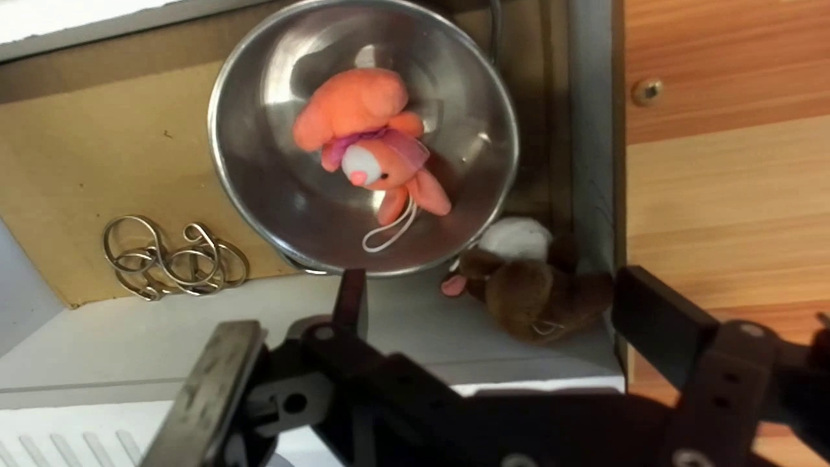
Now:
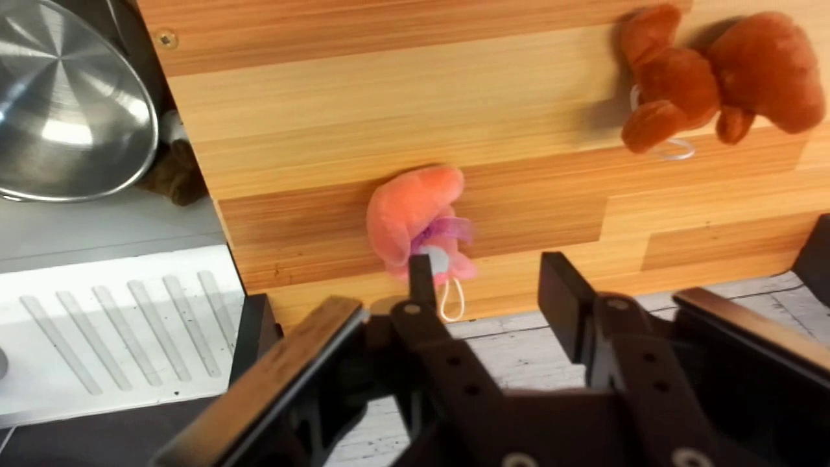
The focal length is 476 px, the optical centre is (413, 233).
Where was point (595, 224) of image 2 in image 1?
out of view
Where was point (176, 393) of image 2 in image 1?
out of view
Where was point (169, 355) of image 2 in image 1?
out of view
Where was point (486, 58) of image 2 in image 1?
out of view
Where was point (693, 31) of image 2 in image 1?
out of view
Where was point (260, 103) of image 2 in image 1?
[752, 176]
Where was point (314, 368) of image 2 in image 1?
on the gripper
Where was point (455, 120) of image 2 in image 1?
out of view
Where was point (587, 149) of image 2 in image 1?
out of view
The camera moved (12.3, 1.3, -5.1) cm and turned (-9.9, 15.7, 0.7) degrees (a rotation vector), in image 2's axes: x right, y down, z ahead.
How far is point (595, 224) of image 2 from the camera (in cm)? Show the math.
In image 1: out of view, so can't triangulate
Depth ~ 25.9 cm
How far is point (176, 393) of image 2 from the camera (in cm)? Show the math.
In image 1: out of view, so can't triangulate
Depth ~ 30.8 cm
